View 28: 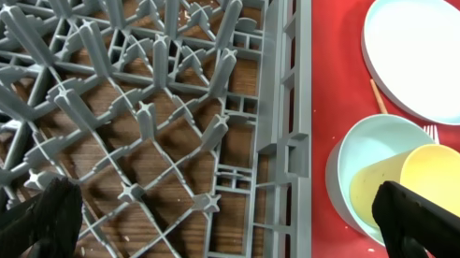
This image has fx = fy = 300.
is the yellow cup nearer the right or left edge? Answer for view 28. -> Right.
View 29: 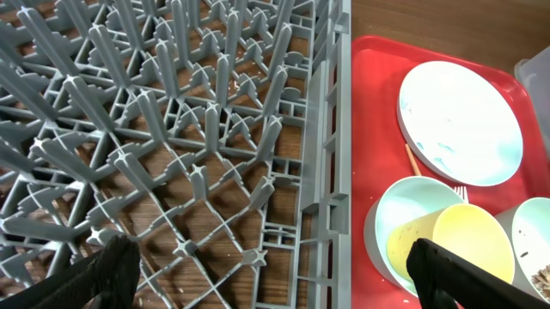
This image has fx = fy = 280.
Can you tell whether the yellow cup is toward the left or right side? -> Right.
